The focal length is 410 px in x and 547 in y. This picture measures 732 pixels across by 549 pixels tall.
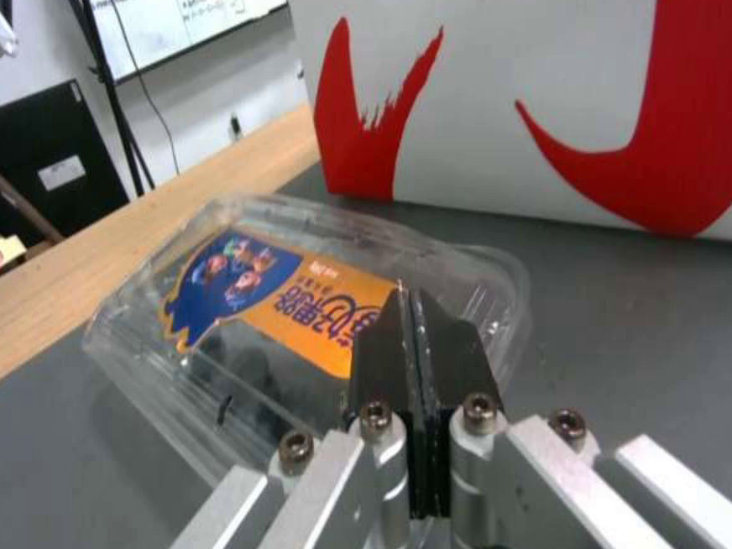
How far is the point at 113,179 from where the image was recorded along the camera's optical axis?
2167 mm

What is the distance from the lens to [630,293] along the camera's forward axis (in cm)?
16.0

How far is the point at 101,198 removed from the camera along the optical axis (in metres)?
2.145

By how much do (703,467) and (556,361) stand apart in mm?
48

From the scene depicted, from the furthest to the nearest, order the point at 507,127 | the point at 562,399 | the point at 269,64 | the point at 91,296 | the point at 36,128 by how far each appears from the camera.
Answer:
the point at 269,64, the point at 36,128, the point at 91,296, the point at 507,127, the point at 562,399

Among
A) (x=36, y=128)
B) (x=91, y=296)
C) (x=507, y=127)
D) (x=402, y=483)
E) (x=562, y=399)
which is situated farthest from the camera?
(x=36, y=128)

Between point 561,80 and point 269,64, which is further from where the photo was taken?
point 269,64

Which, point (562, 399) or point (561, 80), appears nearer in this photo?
point (562, 399)

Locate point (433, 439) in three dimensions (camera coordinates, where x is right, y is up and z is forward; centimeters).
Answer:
(1.7, -3.1, 10.0)

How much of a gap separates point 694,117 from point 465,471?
0.495ft

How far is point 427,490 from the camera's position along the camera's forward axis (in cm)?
10.2

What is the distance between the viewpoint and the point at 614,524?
2.40 inches

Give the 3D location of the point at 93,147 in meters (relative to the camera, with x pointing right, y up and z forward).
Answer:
(-1.370, 0.481, 2.073)

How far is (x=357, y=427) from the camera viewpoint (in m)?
0.095

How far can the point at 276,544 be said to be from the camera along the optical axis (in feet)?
0.217

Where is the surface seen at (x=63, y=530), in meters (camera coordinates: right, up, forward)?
(-0.122, -0.077, 0.164)

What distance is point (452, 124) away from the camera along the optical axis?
0.758 ft

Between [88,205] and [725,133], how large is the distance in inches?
98.85

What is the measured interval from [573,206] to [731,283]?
0.239ft

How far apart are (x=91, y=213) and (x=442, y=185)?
2.367 meters

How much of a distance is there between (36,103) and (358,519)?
2.445 metres

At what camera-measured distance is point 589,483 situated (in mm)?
68

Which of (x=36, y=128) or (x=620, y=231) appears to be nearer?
(x=620, y=231)
